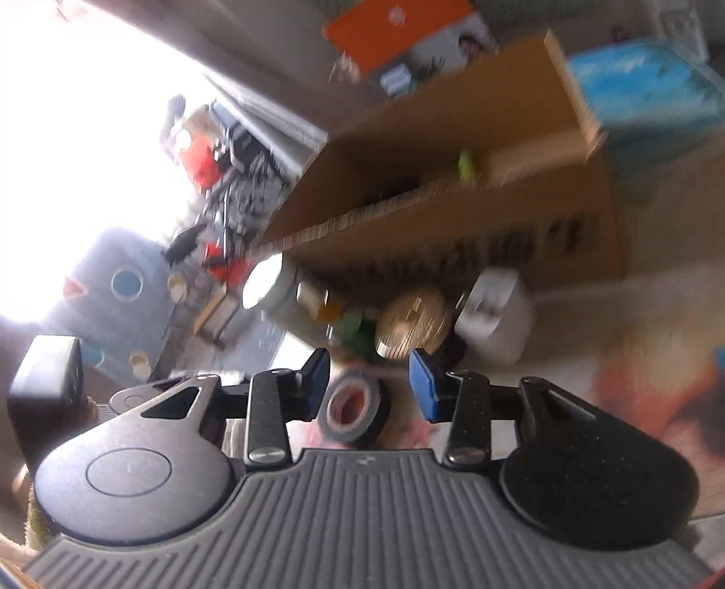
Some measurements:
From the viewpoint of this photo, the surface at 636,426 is 13.0 centimetres away.
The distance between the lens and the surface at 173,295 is 210.3 centimetres.
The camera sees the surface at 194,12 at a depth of 98.6 centimetres.
